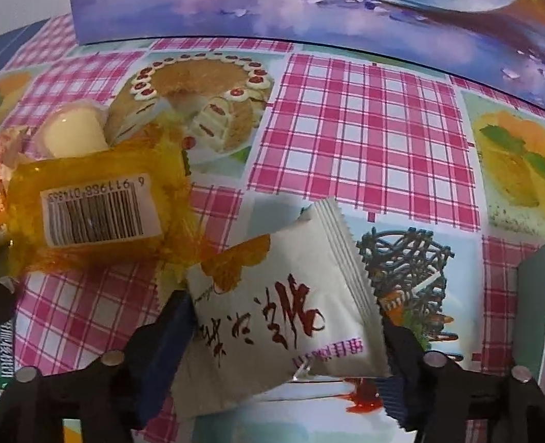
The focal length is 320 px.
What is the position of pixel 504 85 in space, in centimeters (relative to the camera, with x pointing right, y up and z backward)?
(18.4, 10.5, -18.2)

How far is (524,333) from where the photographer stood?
0.099m

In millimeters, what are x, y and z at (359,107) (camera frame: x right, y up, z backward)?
(53, 69, -177)

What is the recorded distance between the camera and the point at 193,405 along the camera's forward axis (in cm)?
10.5

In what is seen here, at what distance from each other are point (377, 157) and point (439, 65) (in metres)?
0.114

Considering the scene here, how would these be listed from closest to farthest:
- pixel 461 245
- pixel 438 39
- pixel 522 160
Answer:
pixel 461 245 < pixel 522 160 < pixel 438 39

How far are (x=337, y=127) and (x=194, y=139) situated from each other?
0.080 metres

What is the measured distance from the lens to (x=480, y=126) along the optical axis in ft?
0.556

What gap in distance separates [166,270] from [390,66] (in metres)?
0.199

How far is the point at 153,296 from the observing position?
129mm

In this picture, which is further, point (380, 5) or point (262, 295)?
point (380, 5)

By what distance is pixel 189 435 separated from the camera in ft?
0.331

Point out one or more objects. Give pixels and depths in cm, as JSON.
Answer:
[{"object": "teal box", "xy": [537, 288], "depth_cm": 9.9}, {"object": "orange jelly bag", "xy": [99, 205], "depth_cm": 10.9}]

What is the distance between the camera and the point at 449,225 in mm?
138

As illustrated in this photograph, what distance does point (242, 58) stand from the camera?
0.665 feet

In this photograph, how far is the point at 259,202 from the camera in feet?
0.486

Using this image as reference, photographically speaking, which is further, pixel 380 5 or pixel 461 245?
pixel 380 5

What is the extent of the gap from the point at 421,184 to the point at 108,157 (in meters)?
0.147
